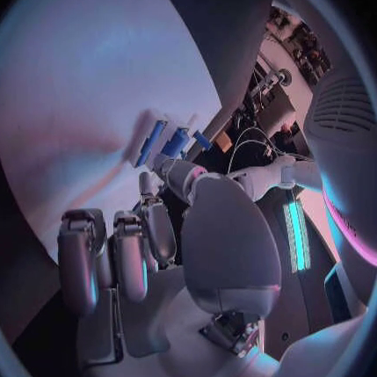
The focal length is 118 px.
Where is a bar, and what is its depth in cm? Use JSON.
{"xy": [151, 144], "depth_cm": 11.6}
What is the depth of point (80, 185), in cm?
8.6
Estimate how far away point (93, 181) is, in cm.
10.1
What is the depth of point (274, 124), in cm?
104.1
